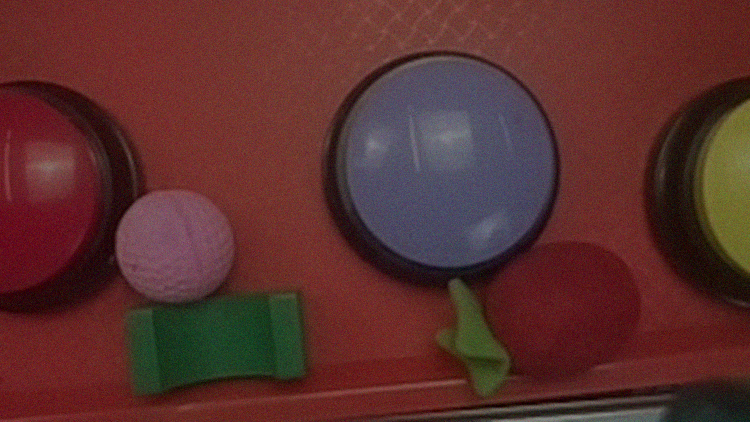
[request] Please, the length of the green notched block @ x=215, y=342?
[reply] 2 inches
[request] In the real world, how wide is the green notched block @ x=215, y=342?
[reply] 1 inch
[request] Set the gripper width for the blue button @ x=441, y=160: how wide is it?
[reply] 3 inches
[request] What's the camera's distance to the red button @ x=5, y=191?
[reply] 10 inches
